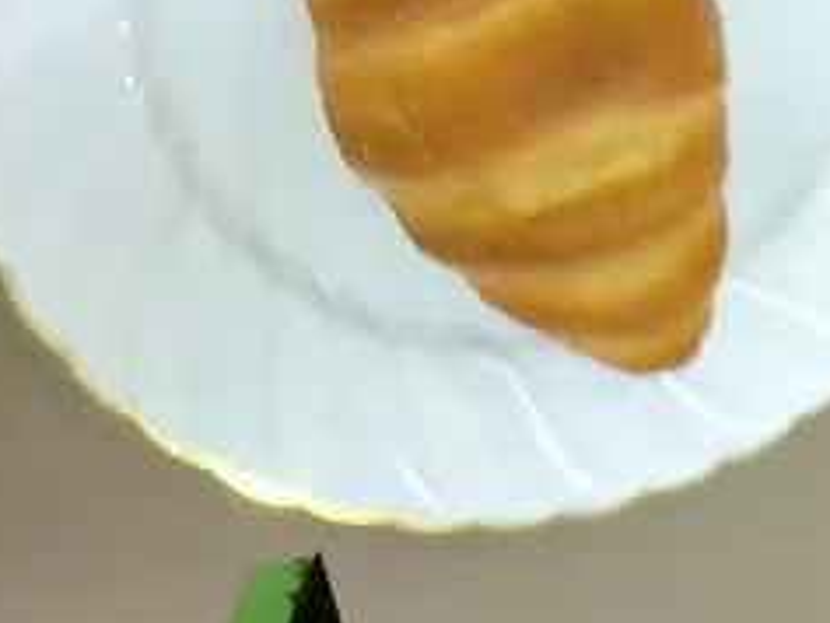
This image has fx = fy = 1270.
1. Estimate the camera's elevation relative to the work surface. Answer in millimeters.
230 mm
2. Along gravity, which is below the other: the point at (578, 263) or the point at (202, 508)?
The point at (202, 508)
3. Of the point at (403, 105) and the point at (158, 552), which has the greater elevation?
The point at (403, 105)
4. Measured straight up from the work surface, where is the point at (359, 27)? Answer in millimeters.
33 mm
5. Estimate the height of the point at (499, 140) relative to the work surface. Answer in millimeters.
47 mm
